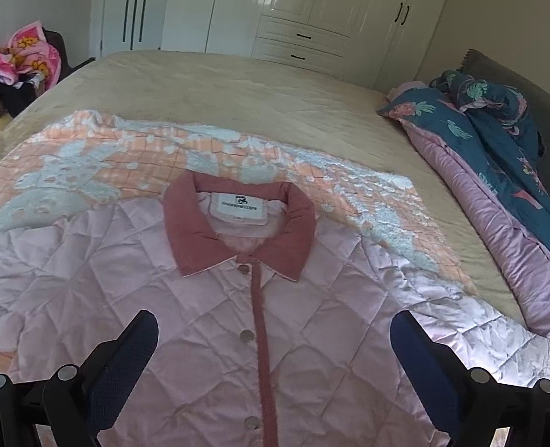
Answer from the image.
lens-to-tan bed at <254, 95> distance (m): 0.920
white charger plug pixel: not in this picture
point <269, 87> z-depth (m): 1.025
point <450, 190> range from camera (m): 0.797
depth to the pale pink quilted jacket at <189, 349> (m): 0.270
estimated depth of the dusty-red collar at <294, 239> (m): 0.402
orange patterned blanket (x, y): <97, 165>
